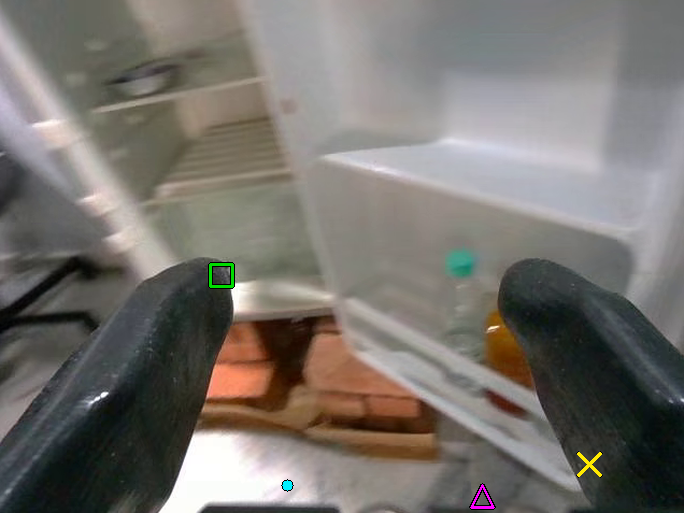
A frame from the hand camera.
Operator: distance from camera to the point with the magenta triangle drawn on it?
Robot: About 75.9 centimeters
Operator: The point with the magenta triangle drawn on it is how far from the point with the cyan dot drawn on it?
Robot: About 35.9 centimeters
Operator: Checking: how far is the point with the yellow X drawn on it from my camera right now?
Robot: About 7.4 centimeters
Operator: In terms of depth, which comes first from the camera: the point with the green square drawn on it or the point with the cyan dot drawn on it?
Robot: The point with the green square drawn on it
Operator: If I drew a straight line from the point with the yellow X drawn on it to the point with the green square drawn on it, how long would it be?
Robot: About 7.8 centimeters
